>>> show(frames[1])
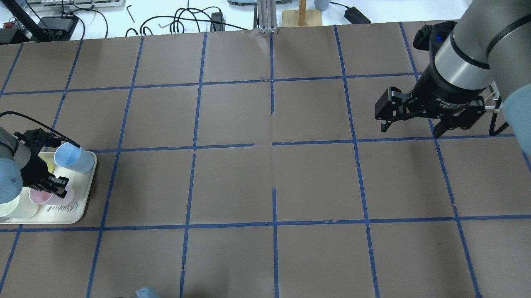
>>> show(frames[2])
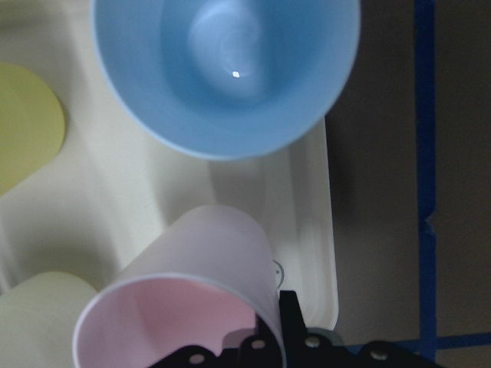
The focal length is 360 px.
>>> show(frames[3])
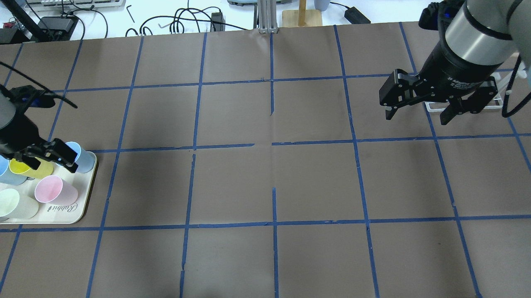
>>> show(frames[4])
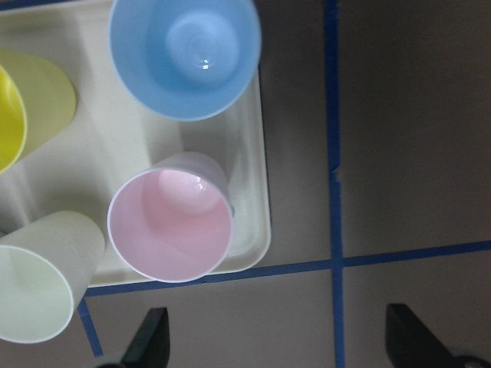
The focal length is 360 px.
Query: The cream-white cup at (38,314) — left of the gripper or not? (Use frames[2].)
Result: yes
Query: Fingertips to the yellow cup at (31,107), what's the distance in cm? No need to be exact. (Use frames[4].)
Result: 17 centimetres away.
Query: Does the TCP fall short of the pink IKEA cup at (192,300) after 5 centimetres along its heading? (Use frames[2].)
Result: no
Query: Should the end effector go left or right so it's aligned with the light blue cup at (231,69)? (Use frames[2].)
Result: For the light blue cup at (231,69), it's left.
